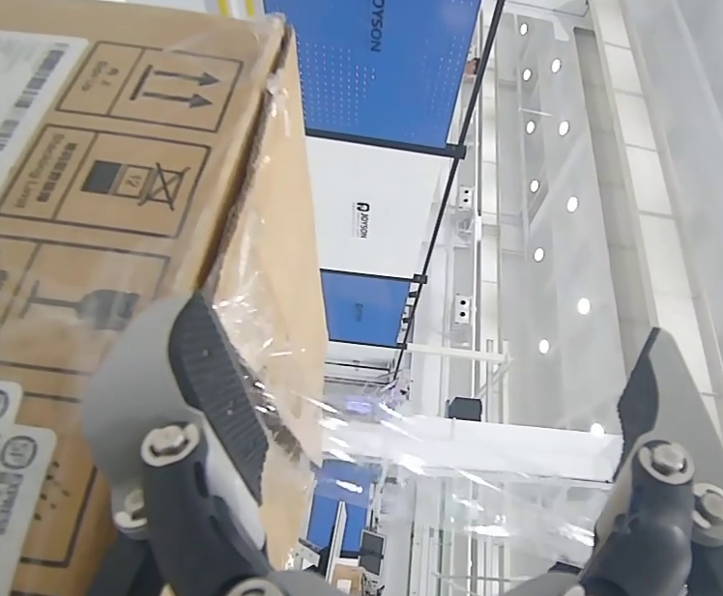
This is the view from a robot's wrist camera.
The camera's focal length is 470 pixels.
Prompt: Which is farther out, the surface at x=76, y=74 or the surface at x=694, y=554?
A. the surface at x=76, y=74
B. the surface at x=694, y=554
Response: A. the surface at x=76, y=74

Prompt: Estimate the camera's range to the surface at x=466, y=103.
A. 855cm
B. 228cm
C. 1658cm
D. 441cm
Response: B. 228cm

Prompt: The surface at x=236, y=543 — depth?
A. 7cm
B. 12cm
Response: A. 7cm

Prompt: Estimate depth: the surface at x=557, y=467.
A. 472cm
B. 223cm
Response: A. 472cm

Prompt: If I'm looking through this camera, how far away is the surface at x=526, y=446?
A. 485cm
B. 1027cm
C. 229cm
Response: A. 485cm

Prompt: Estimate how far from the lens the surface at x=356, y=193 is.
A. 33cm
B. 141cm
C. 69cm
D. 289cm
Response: D. 289cm

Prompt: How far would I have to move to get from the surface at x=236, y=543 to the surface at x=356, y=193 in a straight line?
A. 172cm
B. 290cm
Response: B. 290cm

